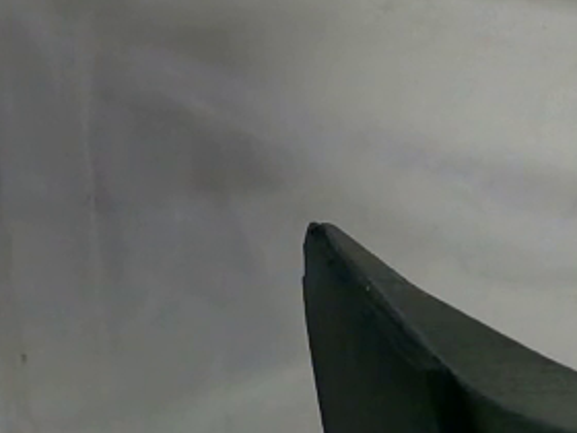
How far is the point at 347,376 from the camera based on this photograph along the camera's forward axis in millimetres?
118

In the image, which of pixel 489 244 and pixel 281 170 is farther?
pixel 489 244

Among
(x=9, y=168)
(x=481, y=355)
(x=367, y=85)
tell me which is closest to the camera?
(x=481, y=355)

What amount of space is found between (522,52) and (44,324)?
0.459ft

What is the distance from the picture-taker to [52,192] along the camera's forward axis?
185 millimetres

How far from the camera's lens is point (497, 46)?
211 mm

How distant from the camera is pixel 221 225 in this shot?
20.4 cm

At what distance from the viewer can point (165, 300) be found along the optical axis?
20.7 cm

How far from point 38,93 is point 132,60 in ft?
0.07

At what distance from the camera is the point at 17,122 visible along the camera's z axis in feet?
0.58

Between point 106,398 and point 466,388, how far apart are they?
0.495 feet

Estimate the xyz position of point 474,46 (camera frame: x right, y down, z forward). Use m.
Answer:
(0.047, -0.043, 0.209)

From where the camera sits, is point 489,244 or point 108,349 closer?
point 108,349

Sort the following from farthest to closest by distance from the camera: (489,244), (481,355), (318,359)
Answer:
(489,244) → (318,359) → (481,355)

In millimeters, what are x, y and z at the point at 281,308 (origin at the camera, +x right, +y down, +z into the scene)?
(-3, 24, 219)

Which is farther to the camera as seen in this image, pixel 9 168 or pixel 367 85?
pixel 367 85

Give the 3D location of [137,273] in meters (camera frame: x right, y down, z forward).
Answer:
(-0.038, 0.014, 0.201)

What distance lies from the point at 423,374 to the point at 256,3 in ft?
0.40

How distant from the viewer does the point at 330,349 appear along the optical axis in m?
0.13

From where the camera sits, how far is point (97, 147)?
0.18 m

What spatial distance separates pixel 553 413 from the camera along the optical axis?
0.07 m

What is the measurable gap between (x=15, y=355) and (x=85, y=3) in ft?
0.29

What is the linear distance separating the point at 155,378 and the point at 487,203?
0.10 m
